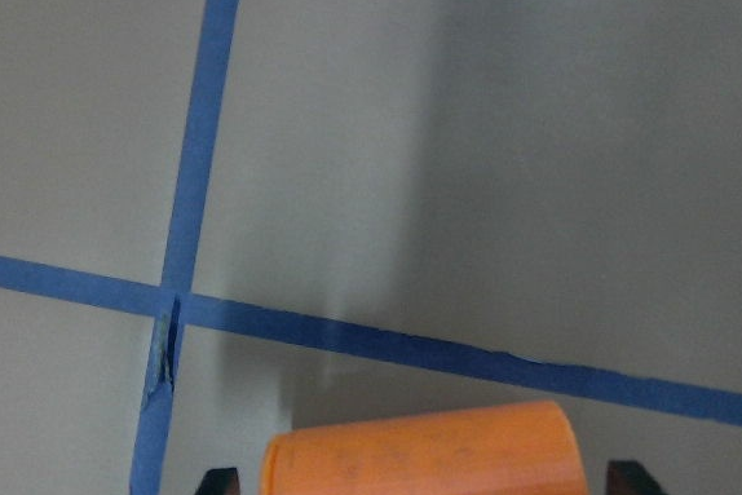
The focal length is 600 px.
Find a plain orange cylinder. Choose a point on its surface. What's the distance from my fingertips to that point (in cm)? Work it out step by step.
Where the fingertips would meet: at (418, 478), depth ≈ 16.0 cm
Plain orange cylinder: at (478, 490), depth ≈ 14.3 cm
Forward = object depth - fingertip depth = 14.3 - 16.0 = -1.7 cm
Right of the fingertips ≈ 1.3 cm
Down from the fingertips ≈ -0.3 cm
Straight-line distance = sqrt(forward^2 + right^2 + down^2) = sqrt((-1.7)^2 + 1.3^2 + (-0.3)^2) = 2.2 cm
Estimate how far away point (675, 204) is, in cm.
18.0
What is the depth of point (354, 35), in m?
0.182
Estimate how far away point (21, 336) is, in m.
0.192
